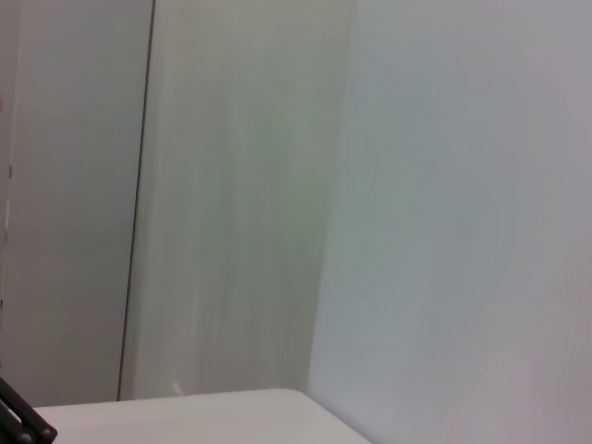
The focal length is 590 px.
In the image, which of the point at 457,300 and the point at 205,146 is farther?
the point at 205,146

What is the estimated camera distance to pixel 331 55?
2.682 ft

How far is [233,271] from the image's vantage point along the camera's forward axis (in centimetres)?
105.3

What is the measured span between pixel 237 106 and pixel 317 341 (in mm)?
512

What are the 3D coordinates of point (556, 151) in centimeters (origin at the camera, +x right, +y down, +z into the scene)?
(19.6, -5.3, 44.3)

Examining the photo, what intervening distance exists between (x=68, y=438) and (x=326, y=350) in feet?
0.932

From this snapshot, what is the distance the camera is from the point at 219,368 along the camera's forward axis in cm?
108.8

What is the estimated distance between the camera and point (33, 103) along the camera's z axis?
1243mm

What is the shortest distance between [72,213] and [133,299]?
0.258 metres

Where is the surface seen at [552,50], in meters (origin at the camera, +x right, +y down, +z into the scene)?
(0.196, -0.132, 0.451)

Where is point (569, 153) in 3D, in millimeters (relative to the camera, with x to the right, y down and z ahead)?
(202, -51, 434)

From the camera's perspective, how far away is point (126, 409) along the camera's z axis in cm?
64.2

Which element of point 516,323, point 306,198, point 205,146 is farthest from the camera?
point 205,146

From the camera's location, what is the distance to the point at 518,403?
46.0 cm

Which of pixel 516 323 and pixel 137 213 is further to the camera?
pixel 137 213

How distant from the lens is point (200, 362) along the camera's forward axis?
114.9cm

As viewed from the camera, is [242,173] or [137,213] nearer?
[242,173]

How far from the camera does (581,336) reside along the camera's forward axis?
1.371 ft

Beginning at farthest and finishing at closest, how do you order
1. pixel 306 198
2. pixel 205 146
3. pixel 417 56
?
1. pixel 205 146
2. pixel 306 198
3. pixel 417 56

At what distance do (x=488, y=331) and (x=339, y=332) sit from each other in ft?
0.697

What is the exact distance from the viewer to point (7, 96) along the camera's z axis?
1226 millimetres

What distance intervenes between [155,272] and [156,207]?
147 mm

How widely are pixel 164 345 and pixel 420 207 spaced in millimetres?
871
